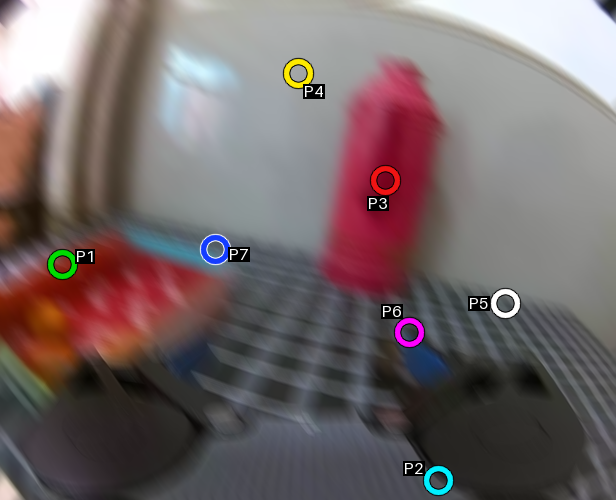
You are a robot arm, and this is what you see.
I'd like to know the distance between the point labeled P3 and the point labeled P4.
Approx. 29.8 centimeters
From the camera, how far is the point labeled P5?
Approx. 45.4 centimeters
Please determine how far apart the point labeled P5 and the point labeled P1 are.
Approx. 68.2 centimeters
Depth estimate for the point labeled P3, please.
Approx. 35.3 centimeters
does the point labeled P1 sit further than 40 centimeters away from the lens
No
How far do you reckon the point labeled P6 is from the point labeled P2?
Approx. 30.9 centimeters
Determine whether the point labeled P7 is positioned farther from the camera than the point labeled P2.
Yes
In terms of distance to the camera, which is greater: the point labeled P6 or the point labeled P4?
The point labeled P4
